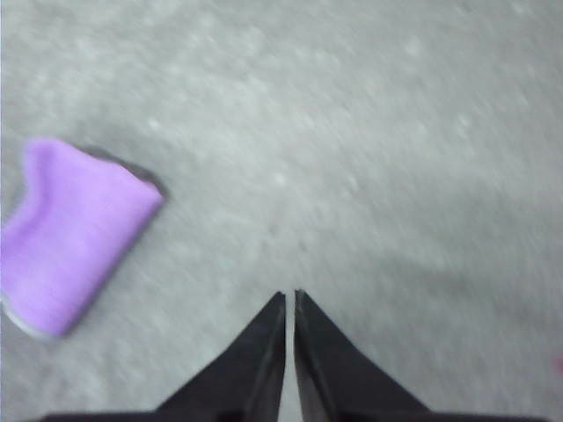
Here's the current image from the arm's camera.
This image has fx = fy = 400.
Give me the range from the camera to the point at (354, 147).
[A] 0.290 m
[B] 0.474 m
[A] 0.290 m
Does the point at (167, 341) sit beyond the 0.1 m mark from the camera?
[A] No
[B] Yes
[B] Yes
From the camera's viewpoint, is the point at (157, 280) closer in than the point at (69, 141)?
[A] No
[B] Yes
[B] Yes
